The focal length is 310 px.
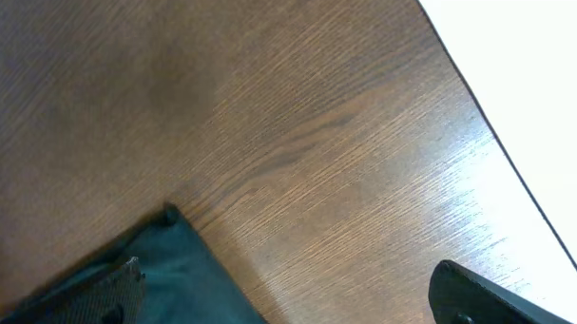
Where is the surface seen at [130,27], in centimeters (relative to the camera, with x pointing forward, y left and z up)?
(24.6, 12.7, 10.9)

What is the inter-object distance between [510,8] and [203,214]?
28.1 centimetres

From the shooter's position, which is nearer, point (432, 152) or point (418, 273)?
point (432, 152)

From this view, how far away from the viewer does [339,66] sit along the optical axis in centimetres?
23.2

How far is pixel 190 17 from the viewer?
0.781 feet

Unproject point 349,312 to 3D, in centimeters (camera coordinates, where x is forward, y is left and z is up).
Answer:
(27.8, -5.5, -13.6)

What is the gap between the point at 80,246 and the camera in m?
0.300

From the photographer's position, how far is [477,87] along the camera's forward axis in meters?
0.223

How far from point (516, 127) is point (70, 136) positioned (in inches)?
14.46

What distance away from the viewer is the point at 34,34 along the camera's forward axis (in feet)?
0.845

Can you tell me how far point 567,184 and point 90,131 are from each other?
38.9cm

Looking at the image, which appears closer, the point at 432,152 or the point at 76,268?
the point at 432,152

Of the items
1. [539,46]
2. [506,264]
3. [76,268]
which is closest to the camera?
[539,46]

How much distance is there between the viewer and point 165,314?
0.307m

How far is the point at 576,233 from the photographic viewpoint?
0.778 ft

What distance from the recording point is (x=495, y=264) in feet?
0.823

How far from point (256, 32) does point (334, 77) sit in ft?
0.225

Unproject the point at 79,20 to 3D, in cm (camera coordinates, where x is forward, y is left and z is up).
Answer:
(25.0, 17.2, 11.7)

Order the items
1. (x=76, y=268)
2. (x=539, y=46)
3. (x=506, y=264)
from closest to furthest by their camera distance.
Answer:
(x=539, y=46) → (x=506, y=264) → (x=76, y=268)

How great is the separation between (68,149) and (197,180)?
12.5 cm

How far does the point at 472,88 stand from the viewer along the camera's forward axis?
0.732ft

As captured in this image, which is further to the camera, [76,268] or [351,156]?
[76,268]
